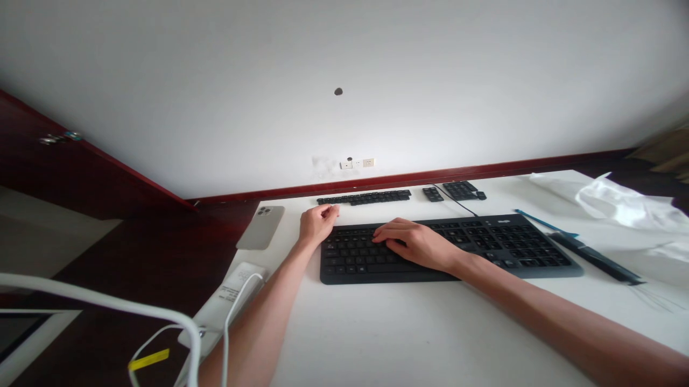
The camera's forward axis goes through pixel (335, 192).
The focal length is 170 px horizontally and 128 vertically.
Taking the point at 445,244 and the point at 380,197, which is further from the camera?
the point at 380,197

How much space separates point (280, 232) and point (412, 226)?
1.024ft

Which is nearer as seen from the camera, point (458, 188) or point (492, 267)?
point (492, 267)

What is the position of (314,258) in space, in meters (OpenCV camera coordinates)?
(-0.042, 0.176, 0.335)

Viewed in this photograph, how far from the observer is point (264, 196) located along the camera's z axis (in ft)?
5.433

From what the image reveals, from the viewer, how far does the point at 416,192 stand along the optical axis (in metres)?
0.462

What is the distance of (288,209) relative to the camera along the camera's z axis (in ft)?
1.583

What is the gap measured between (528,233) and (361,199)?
0.342 metres

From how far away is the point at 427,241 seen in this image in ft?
0.877

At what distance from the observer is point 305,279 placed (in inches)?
12.15

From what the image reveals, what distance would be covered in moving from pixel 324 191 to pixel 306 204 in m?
1.041

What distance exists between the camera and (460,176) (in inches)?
53.69

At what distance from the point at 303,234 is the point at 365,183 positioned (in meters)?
1.188

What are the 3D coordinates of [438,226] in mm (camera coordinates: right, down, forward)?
(221, 96, 357)

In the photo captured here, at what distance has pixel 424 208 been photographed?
0.408 m

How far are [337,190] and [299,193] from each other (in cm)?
37.6

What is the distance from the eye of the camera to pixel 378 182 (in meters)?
1.465

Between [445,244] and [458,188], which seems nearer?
[445,244]

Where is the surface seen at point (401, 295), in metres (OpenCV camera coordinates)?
(0.105, 0.217, 0.266)

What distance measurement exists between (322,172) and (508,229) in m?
1.223

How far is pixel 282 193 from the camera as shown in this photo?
1.644m
